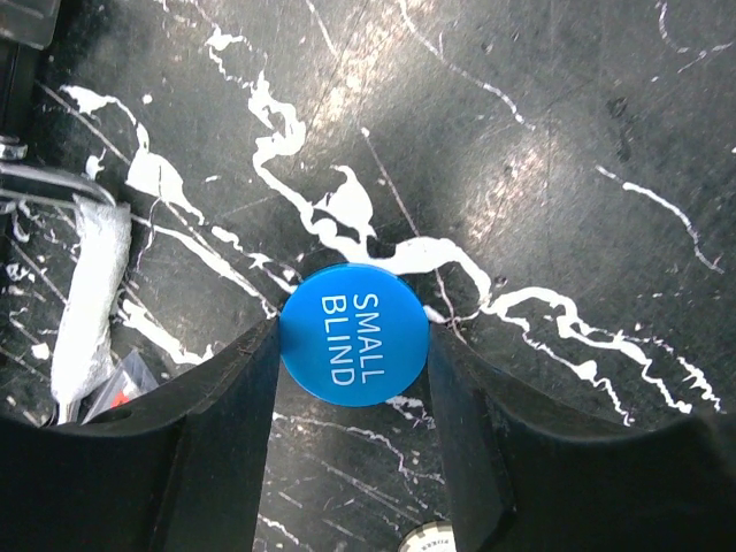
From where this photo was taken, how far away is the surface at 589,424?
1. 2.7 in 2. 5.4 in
1.

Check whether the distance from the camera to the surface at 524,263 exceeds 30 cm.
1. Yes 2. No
2.

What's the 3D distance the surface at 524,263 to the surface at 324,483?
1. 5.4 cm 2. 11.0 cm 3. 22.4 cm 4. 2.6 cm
2.

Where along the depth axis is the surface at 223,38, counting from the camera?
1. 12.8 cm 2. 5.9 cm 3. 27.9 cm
1.

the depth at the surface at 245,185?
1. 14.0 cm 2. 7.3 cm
1.

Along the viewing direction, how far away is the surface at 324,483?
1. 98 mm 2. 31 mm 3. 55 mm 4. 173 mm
4.

